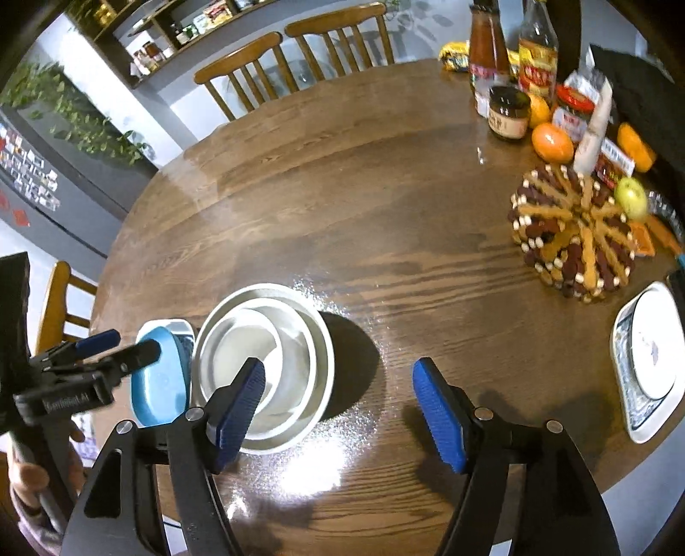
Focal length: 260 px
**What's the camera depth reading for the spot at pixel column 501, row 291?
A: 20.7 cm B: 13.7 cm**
A: 20.7 cm

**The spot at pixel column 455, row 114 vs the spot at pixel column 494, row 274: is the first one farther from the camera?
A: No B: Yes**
B: Yes

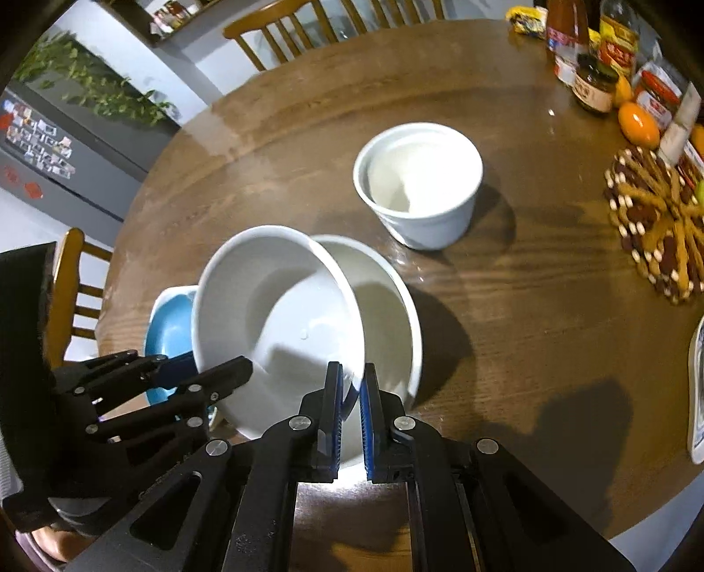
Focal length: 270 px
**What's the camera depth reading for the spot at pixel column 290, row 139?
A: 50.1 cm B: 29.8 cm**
B: 29.8 cm

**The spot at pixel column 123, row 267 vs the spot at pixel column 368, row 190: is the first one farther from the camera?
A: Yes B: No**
A: Yes

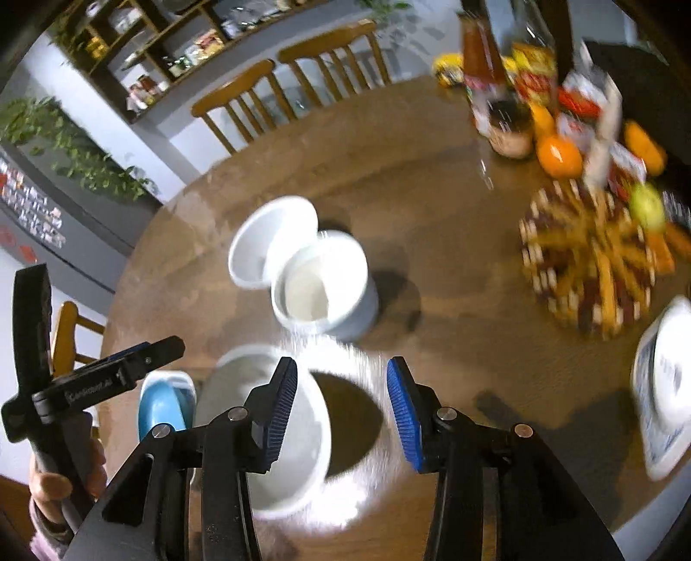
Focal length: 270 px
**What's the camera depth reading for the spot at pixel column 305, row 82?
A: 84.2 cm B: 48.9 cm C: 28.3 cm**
A: 84.2 cm

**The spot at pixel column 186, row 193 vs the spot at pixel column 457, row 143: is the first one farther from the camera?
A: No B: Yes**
B: Yes

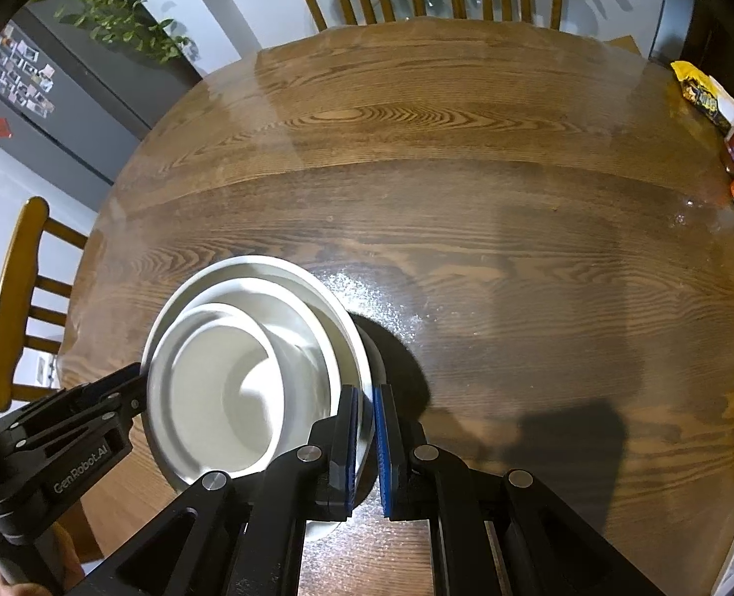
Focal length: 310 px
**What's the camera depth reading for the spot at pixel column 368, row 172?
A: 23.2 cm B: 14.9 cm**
A: 23.2 cm

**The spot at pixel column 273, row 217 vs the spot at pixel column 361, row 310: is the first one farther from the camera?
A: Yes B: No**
A: Yes

